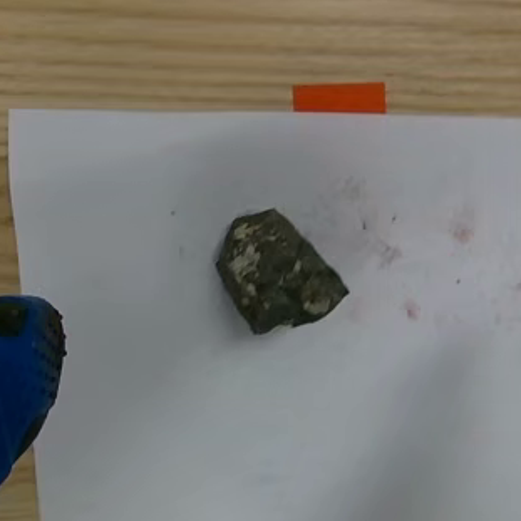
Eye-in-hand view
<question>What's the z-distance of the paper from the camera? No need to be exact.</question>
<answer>7 inches</answer>
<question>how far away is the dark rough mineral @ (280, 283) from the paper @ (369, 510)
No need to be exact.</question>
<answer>3 inches</answer>
